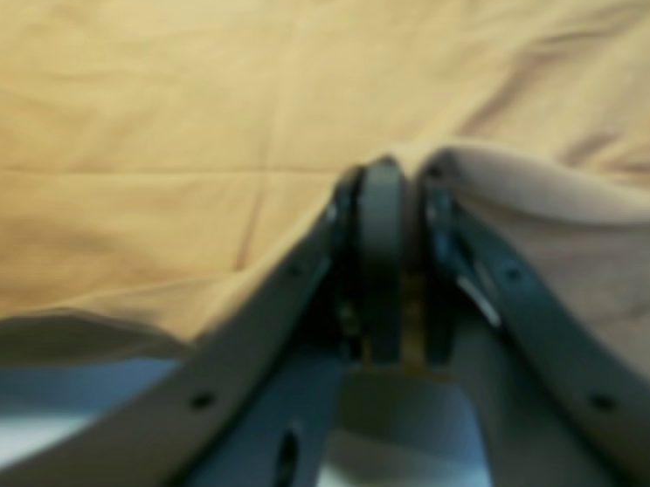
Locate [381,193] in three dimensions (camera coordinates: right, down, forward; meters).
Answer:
(0.012, -0.011, 0.102)

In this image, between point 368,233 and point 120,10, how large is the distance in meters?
0.397

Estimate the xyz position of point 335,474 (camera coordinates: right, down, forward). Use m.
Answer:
(0.006, 0.102, 0.214)

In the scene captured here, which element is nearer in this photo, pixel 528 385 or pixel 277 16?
pixel 528 385

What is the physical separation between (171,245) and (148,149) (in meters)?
0.078

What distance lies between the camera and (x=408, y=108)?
26.0 centimetres

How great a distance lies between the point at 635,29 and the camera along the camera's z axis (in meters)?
0.221

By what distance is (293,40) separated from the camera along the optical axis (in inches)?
12.44

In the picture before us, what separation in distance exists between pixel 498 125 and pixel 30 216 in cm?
31.5

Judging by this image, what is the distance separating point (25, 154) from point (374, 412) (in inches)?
12.84

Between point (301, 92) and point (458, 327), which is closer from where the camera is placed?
point (458, 327)

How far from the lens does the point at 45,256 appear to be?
0.340 m

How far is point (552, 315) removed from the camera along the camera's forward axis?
0.222ft

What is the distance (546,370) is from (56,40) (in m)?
0.477

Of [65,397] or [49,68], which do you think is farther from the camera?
[49,68]

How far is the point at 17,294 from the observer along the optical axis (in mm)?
338

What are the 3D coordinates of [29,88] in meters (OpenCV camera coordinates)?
(-0.227, -0.122, 0.416)

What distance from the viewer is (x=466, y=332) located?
88mm

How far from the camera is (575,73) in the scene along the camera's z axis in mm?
226

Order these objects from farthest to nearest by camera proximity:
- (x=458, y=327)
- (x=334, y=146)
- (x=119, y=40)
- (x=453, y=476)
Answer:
(x=119, y=40) > (x=334, y=146) > (x=453, y=476) > (x=458, y=327)

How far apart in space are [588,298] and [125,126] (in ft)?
1.042

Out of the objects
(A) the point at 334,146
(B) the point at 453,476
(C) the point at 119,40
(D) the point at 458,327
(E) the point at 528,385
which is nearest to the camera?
(E) the point at 528,385

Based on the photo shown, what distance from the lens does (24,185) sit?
375mm
